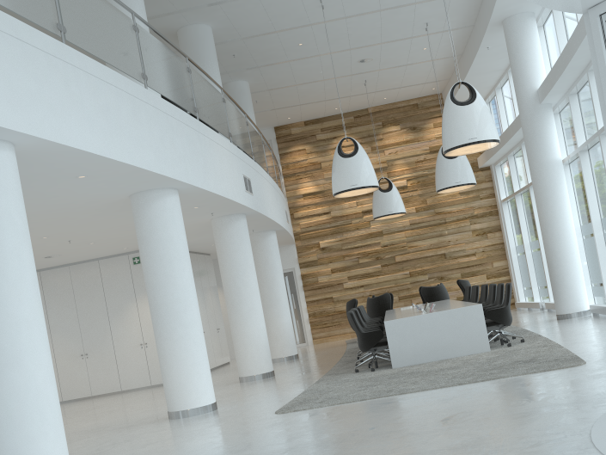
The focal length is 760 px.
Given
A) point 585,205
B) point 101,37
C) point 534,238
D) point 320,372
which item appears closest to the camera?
point 101,37

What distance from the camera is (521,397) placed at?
676 cm

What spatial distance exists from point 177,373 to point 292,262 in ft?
42.8

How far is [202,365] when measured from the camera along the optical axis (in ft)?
34.0

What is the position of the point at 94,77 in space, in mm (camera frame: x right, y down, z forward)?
(-2200, -1575, 8420)

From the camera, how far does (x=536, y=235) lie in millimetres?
19543

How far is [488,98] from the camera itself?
71.5 feet

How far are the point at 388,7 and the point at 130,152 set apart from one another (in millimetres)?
8254

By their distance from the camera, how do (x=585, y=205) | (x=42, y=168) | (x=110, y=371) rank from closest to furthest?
(x=42, y=168), (x=585, y=205), (x=110, y=371)

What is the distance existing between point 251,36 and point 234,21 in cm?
95

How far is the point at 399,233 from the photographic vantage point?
22723 millimetres

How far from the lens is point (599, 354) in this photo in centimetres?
865

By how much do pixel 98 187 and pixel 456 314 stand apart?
17.7 ft

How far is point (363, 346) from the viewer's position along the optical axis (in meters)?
11.6

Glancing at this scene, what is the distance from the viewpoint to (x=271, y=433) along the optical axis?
7.49m

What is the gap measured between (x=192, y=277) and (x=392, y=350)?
3191mm

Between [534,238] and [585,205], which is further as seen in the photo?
[534,238]

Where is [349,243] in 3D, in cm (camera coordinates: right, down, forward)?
(140, 50, 2292)

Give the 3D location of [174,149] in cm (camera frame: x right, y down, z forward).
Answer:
(-168, -102, 1027)

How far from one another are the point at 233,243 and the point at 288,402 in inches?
203

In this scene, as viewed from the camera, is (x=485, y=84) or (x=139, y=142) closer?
(x=139, y=142)

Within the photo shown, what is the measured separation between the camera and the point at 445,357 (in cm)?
1127
